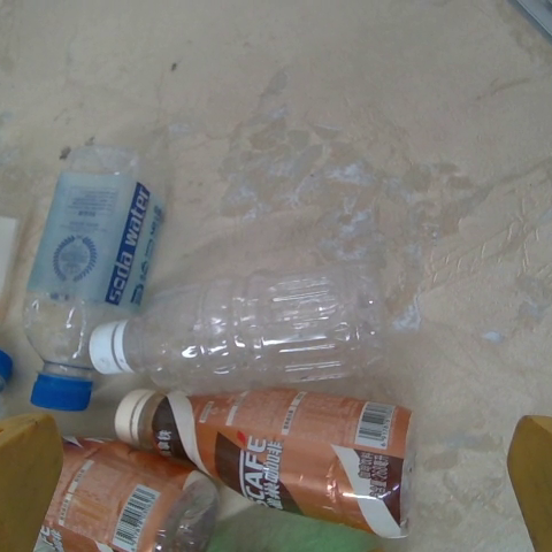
Suppose the picture is shown in a mirror. Does the blue-capped bottle at (x=93, y=261) then appear on the right?
1) yes
2) no
1
To crop away whatever lies beyond the white-capped bottle at (x=259, y=330), on the side opposite the blue-capped bottle at (x=93, y=261), which edge of the image would you trim, right or left?
1) left
2) right
2
If the camera had to dodge the white cap at (x=129, y=411), which way should it dodge, left or right?
1) left
2) right
2
Along the camera's left-right direction, which way would the white cap at (x=129, y=411) have to move to get closer to the white-capped bottle at (x=259, y=330): right or left?
1) right
2) left
1
Once the picture is rotated 180 degrees, which would have the smaller top-origin y pixel value, the white cap at (x=129, y=411) or the blue-capped bottle at (x=93, y=261)?
1) the white cap
2) the blue-capped bottle
1
